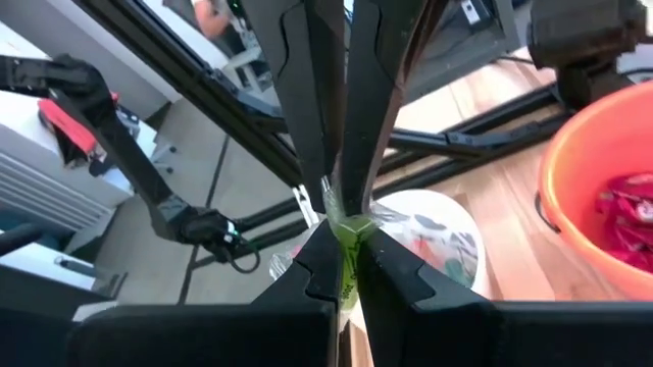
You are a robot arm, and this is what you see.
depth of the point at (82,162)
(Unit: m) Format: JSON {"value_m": 3.810}
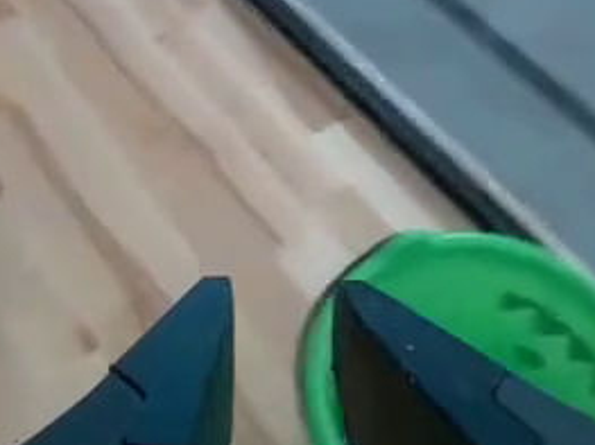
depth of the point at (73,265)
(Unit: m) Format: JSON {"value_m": 0.523}
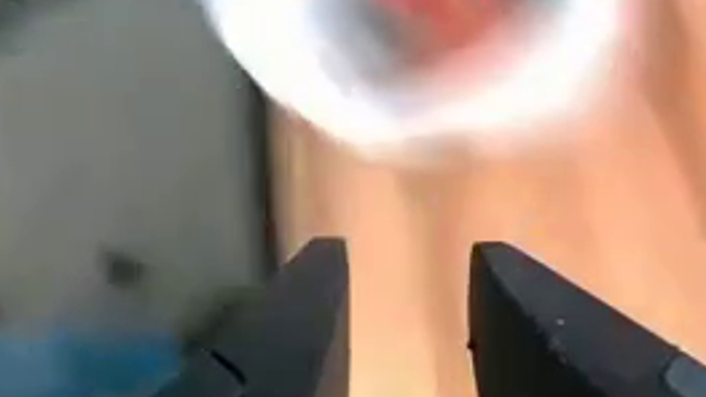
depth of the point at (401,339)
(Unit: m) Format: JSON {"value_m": 0.367}
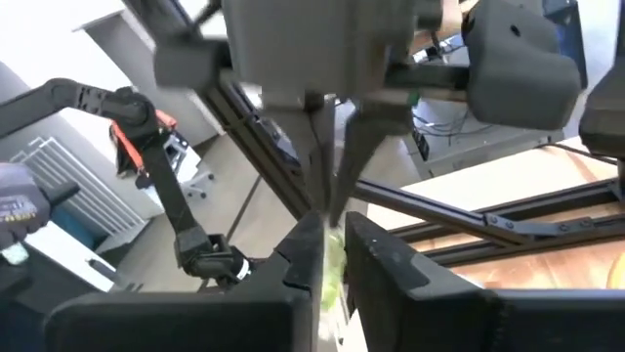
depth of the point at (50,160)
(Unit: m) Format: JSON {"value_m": 3.840}
